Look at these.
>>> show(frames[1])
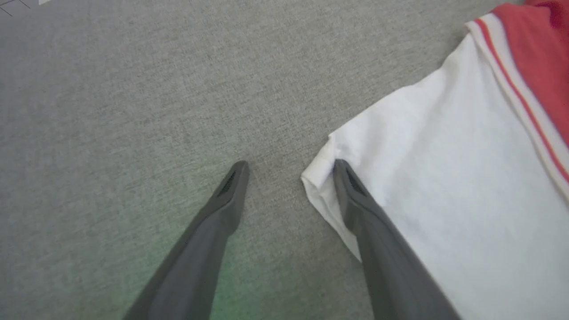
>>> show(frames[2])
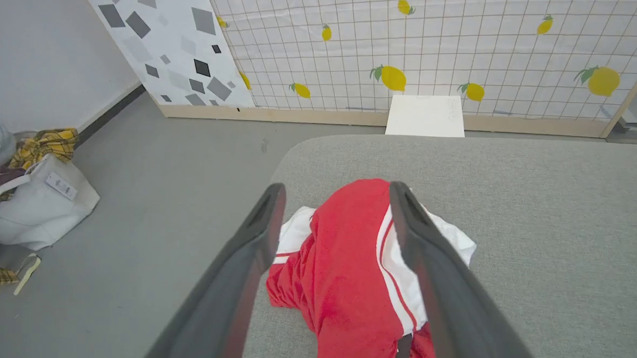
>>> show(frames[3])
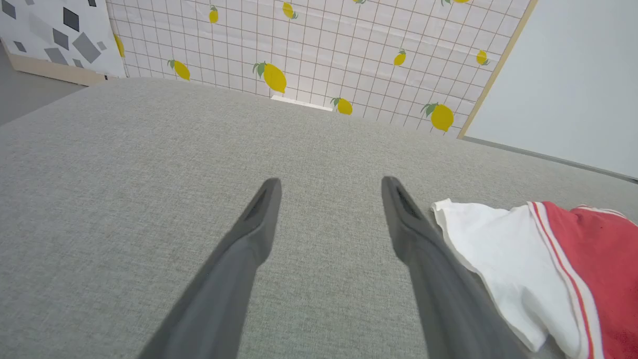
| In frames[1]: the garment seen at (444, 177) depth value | 9.7 cm |
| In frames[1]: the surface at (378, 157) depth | 9.6 cm |
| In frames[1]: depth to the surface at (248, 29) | 11.0 cm |
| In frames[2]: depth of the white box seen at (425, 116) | 80.0 cm |
